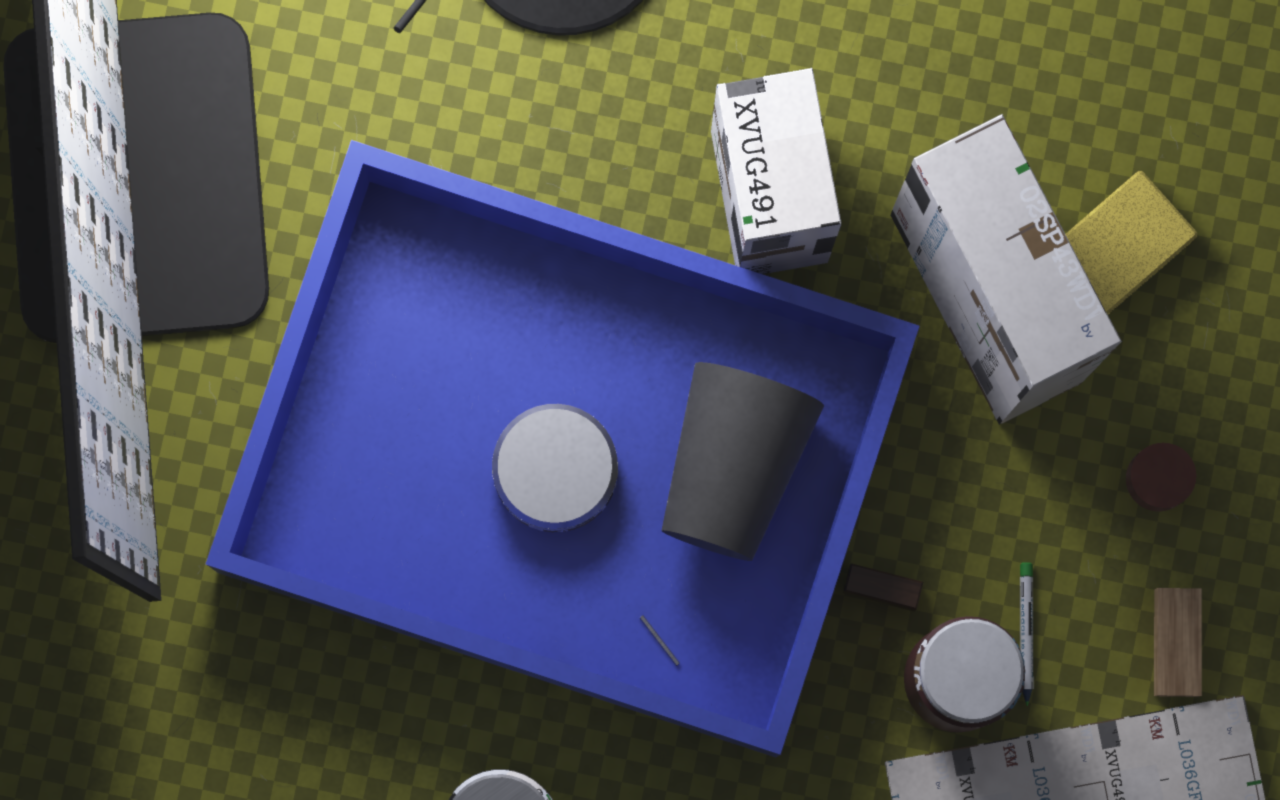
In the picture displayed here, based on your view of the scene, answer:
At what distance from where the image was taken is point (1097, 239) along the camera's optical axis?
2.662 m

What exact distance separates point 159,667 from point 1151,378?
70.5 centimetres

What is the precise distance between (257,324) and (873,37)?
18.47 inches

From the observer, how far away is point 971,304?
2.537m

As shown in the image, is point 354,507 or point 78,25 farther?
point 354,507

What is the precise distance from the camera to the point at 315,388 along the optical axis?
2673mm

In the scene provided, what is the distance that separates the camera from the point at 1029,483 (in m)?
2.671

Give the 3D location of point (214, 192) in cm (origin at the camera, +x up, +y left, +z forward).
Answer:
(14.2, 29.2, 268.2)

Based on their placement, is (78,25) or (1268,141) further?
(1268,141)

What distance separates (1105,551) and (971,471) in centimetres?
10.6

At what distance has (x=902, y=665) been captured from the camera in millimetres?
2656

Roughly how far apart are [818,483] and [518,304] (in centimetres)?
23.9

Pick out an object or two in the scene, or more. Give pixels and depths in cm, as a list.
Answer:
- cup (735, 458): 258.4 cm
- can (555, 467): 263.3 cm

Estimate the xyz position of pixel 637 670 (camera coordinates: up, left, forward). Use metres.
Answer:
(-0.184, 0.002, 2.652)

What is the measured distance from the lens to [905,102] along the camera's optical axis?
2702 millimetres

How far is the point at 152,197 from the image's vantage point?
8.797 feet

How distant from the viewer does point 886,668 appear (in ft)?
8.714
